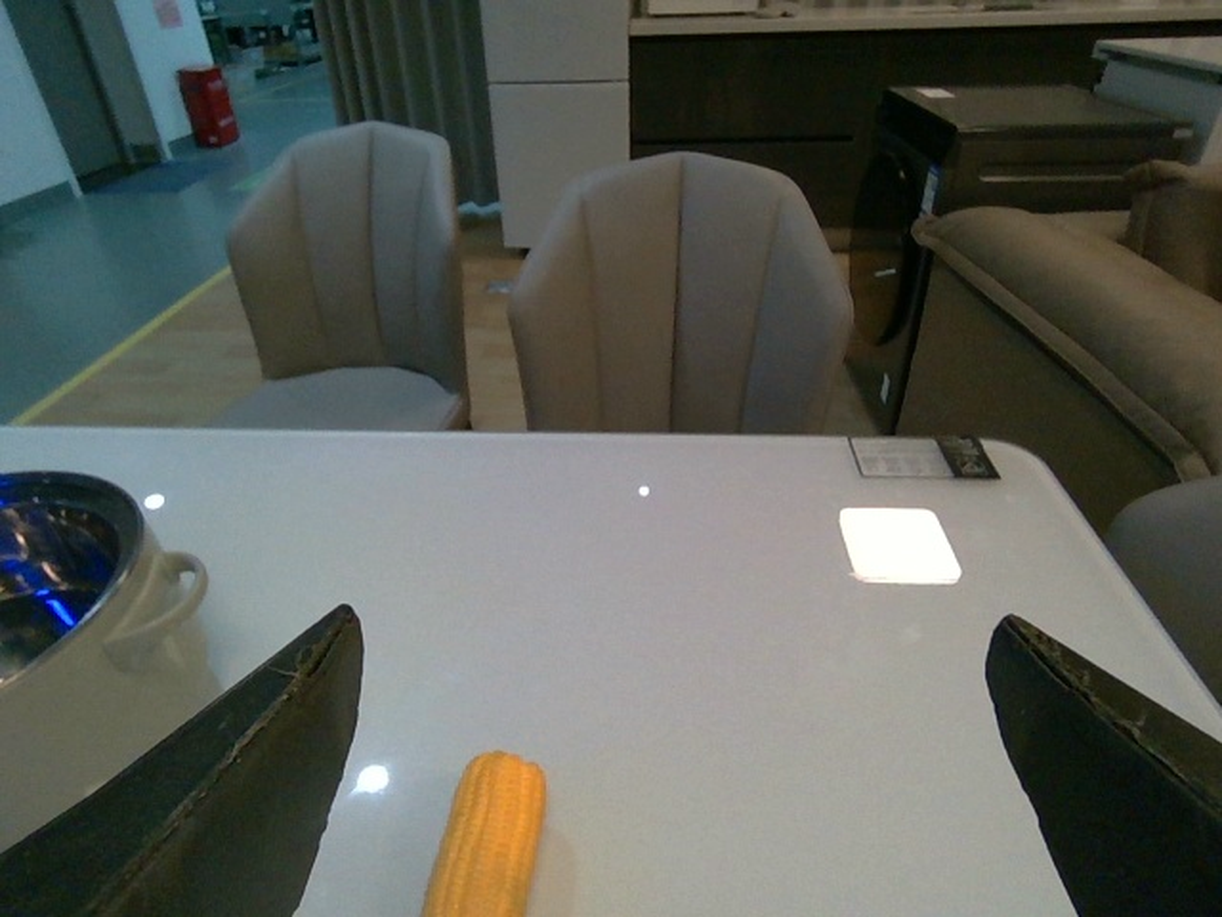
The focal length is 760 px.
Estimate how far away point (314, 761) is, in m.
0.086
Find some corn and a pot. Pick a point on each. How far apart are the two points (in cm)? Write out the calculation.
Corn: at (487, 841), depth ≈ 38.2 cm
Pot: at (77, 652), depth ≈ 38.3 cm
Gap in the image plane ≈ 23.0 cm
Depth gap = 38.3 − 38.2 = 0.1 cm
Straight-line distance = √(gap in the image plane² + depth gap²) = √(23.0² + 0.1²) = 23.0 cm
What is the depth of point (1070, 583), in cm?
62.8
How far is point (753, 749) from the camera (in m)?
0.492
